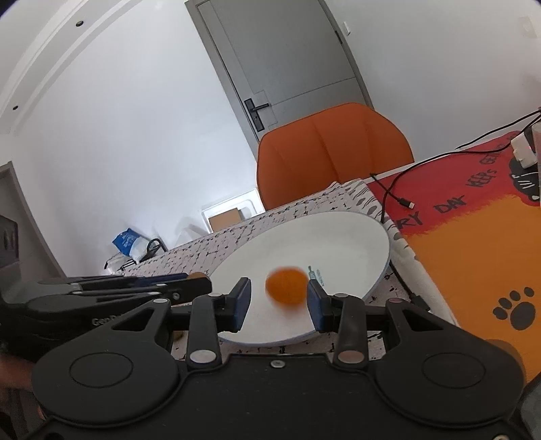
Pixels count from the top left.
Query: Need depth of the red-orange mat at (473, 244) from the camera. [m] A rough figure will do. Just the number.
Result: 0.2
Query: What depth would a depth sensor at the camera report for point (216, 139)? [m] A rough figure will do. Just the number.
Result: 1.7
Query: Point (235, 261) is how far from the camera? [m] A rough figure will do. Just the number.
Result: 0.3
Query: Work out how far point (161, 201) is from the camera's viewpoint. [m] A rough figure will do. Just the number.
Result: 1.9
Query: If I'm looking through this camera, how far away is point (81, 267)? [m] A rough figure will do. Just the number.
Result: 2.2
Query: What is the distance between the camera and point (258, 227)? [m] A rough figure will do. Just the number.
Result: 0.5
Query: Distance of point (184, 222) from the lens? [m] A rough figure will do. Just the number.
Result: 1.9
